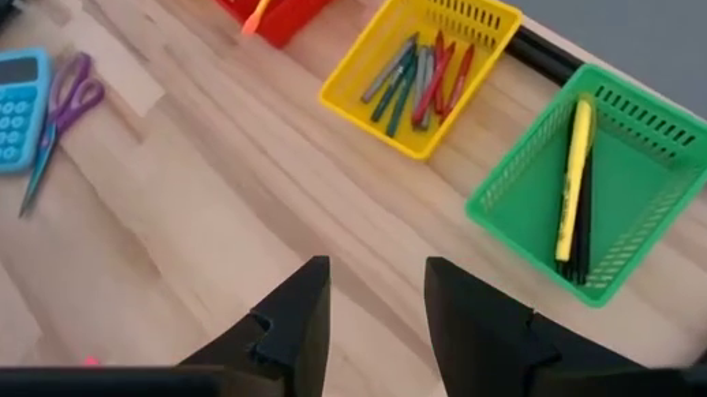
Input: I'm teleoperating. How do I nudge the gripper in its own frame to get to the yellow bin crayons at (423, 72)? In cm, please.
Output: 6.9 cm right, 1.8 cm up, 34.2 cm forward
Input: Operator check: the green bin pens at (573, 182) left or right of TCP?
Output: Right
Input: Tell me whether the jaws would still fall short of the green bin pens at (573, 182) once pushed 40 cm along their axis.
Output: Nope
